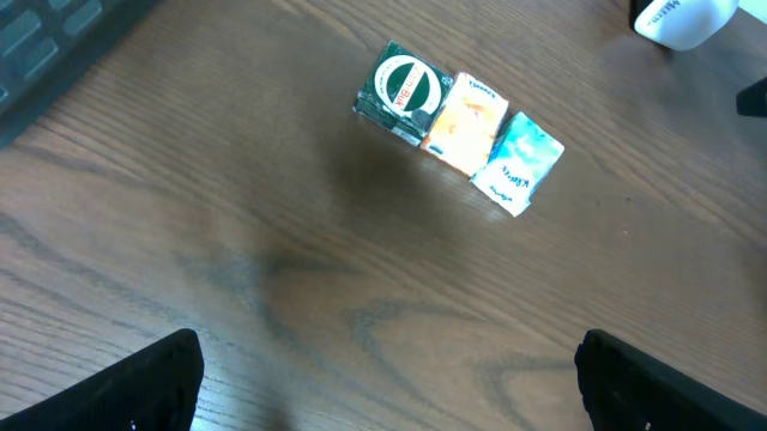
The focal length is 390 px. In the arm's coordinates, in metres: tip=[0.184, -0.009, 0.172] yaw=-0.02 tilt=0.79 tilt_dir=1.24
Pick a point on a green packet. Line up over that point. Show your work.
Green packet: at (403, 91)
Spot straight below the gripper: (304, 337)
Offset right in the image ≈ 0.062 m
Offset up in the image ≈ 0.185 m
Image right, in the arm's axes = (cos(yaw), sin(yaw)) = (cos(-0.02), sin(-0.02)) = (1.000, -0.020)
Image up, in the arm's axes = (-sin(yaw), cos(yaw)) = (0.020, 1.000)
Move = offset right × image right + offset up × image up = 0.062 × (1.000, -0.020) + 0.185 × (0.020, 1.000) = (0.066, 0.184) m
New position = tip + move = (0.184, -0.009) + (0.066, 0.184) = (0.250, 0.175) m
Length of the move = √(0.066² + 0.184²) = 0.195 m
Lined up to begin with (within 0.02 m)? 0.195 ≥ 0.02, so no
